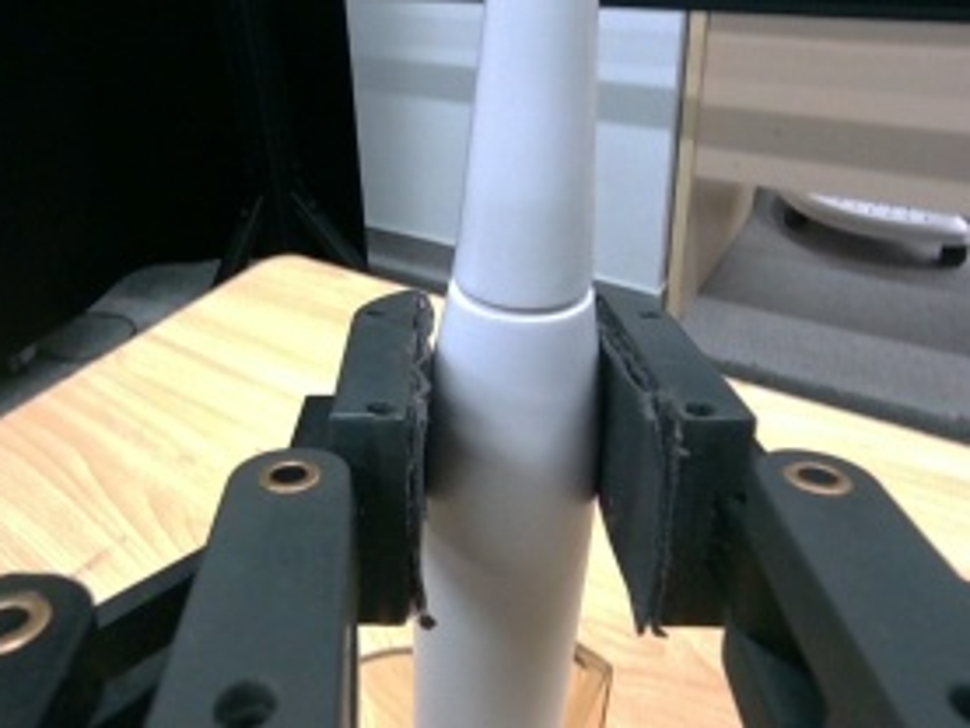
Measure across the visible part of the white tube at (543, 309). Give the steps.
Actual span ≈ 1.7 cm
Opposite edges: (451, 304), (594, 312)
Apparent span = √((594 − 451)² + (312 − 304)²) = 143 px
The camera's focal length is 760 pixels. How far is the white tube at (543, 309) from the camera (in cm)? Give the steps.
Depth = focal length × actual span / apparent span = 760 × 1.7 / 143 = 9.0 cm
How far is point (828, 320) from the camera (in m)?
1.45
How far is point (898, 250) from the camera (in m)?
1.64
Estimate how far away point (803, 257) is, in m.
1.65
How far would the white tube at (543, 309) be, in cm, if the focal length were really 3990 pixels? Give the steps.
Depth = focal length × actual span / apparent span = 3990 × 1.7 / 143 = 47.4 cm
